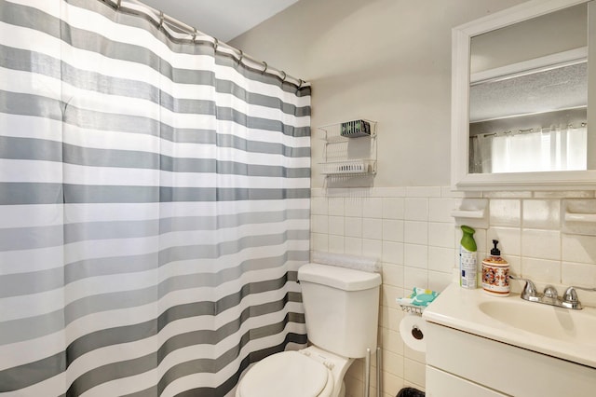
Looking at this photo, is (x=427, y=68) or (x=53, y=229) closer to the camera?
(x=53, y=229)

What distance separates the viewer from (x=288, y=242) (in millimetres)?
1697

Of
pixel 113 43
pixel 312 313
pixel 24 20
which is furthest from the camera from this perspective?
pixel 312 313

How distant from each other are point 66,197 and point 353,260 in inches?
50.5

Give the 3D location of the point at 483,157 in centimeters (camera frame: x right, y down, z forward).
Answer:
(73, -16, 109)

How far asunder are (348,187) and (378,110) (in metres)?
0.45

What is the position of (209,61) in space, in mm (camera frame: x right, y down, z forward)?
(-396, -614, 1253)

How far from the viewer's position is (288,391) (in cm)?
112

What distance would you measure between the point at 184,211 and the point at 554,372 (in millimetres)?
1321

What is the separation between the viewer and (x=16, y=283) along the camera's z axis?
805 mm

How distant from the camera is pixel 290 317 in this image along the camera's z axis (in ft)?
5.57

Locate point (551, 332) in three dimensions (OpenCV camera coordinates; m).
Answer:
(0.86, 0.45, 0.94)

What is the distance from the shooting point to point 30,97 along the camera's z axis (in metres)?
0.81

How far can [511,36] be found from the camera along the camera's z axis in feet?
3.45

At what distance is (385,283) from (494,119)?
895 millimetres

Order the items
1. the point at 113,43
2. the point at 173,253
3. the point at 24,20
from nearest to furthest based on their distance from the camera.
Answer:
the point at 24,20 < the point at 113,43 < the point at 173,253

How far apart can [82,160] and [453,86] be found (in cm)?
142

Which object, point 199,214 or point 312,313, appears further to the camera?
point 312,313

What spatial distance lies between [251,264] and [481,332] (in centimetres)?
106

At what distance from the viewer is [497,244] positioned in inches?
44.9

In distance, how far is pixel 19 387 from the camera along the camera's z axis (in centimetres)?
81

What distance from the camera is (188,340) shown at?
4.03 feet

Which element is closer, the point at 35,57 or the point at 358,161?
the point at 35,57
